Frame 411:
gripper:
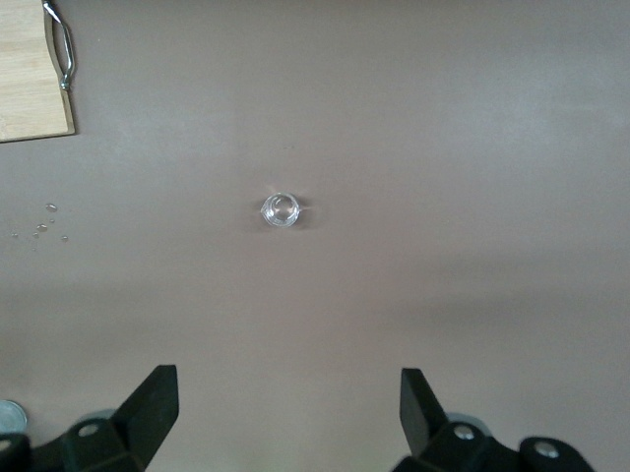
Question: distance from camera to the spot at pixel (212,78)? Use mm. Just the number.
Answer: 548

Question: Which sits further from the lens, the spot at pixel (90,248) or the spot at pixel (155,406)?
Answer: spot at pixel (90,248)

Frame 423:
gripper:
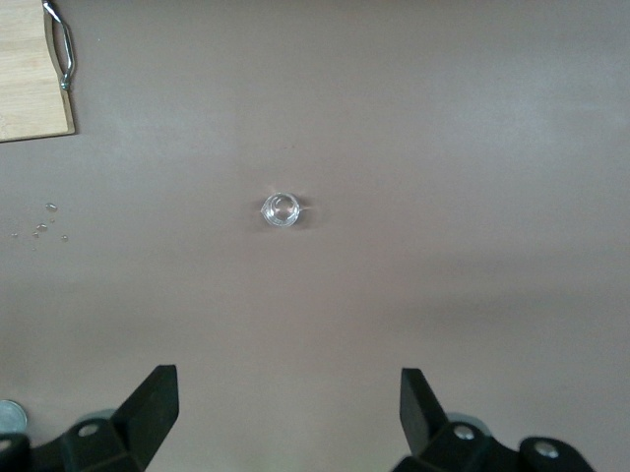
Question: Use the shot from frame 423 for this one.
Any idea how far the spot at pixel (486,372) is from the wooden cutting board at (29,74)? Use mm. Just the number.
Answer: 820

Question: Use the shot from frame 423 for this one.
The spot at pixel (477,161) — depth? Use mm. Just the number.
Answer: 564

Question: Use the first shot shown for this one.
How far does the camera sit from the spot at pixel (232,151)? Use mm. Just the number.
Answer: 564

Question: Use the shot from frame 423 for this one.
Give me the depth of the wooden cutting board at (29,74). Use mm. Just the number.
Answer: 531

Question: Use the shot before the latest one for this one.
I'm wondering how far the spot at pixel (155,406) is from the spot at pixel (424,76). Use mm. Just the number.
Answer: 550

